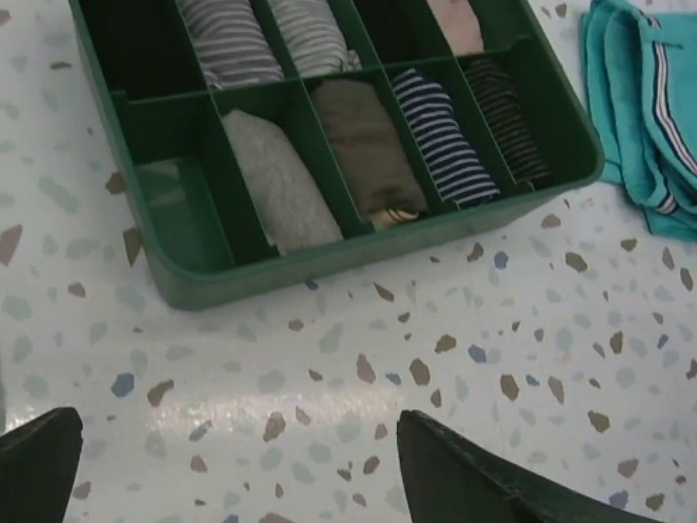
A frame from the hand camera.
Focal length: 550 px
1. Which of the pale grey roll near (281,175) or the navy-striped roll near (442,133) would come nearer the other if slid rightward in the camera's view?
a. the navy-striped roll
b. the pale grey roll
b
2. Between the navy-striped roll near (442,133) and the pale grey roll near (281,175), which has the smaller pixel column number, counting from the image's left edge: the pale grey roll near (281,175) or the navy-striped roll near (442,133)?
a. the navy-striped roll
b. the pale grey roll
b
